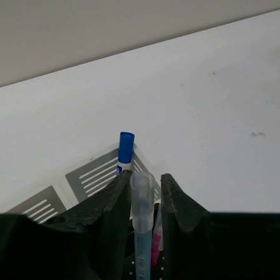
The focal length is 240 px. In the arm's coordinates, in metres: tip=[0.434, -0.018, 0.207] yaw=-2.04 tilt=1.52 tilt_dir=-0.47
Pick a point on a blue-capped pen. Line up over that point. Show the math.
Blue-capped pen: at (125, 146)
Going straight down, the gripper lands at: (145, 256)
Offset right in the image ≈ -0.023 m
Offset up in the image ≈ 0.081 m
Image right, in the arm's axes = (cos(yaw), sin(yaw)) = (cos(-2.04), sin(-2.04)) = (-0.452, -0.892)
Image up, in the arm's axes = (-sin(yaw), cos(yaw)) = (0.892, -0.452)
Move = offset right × image right + offset up × image up = -0.023 × (-0.452, -0.892) + 0.081 × (0.892, -0.452) = (0.083, -0.016) m
New position = tip + move = (0.434, -0.018) + (0.083, -0.016) = (0.517, -0.034) m
Length of the move = √(0.083² + (-0.016)²) = 0.085 m
Already lined up (within 0.02 m)? 0.085 ≥ 0.02, so no
